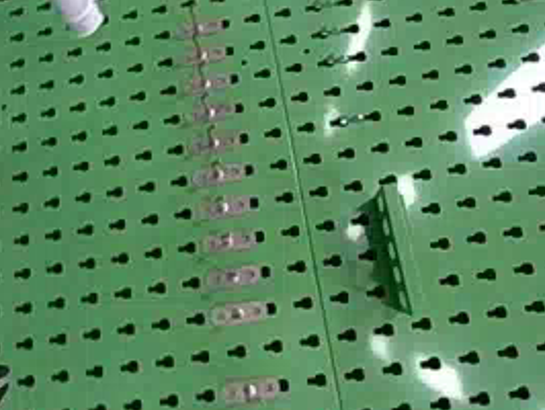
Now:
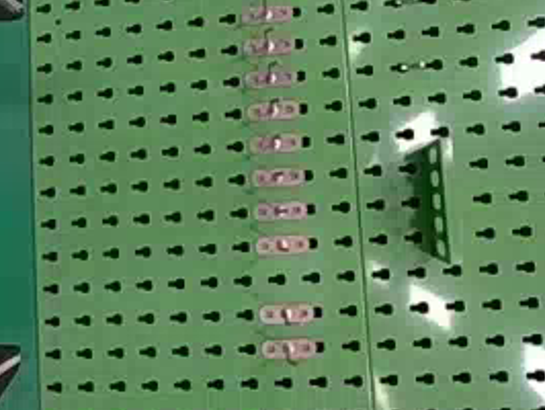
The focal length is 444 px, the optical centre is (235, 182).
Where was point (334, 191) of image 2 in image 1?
[288, 251]
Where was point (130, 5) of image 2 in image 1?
[73, 85]
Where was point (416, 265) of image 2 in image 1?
[383, 322]
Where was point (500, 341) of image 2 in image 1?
[485, 399]
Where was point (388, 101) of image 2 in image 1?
[332, 155]
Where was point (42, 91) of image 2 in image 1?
out of view
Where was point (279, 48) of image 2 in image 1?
[220, 113]
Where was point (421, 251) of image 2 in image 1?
[385, 306]
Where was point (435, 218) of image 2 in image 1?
[393, 268]
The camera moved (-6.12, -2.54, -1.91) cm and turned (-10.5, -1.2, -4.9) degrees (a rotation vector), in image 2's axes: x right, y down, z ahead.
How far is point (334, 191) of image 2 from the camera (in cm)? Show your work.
Match in image 1: (288, 251)
Lens distortion: small
With the camera's turn undone = (288, 251) rotated by (10.5, 1.2, 4.9) degrees = (294, 174)
Shift in x = 294 − 334 = -40 px
Pixels from centre = 294 − 235 = 59 px
Depth = (focal length × move right − pixels from centre × move ahead) / shift = (444 × (-6.12) − 59 × (-1.91)) / (-40) = (-2717.28 − (-112.69)) / (-40) = -2604.59 / (-40) = 65.1 cm
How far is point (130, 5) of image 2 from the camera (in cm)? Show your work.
Match in image 1: (73, 85)
Lens distortion: small
With the camera's turn undone = (73, 85) rotated by (10.5, 1.2, 4.9) degrees = (87, -18)
Shift in x = 87 − 130 = -43 px
Pixels from centre = 87 − 235 = -148 px
Depth = (focal length × move right − pixels from centre × move ahead) / shift = (444 × (-6.12) − (-148) × (-1.91)) / (-43) = (-2717.28 − 282.68) / (-43) = -2999.96 / (-43) = 69.8 cm
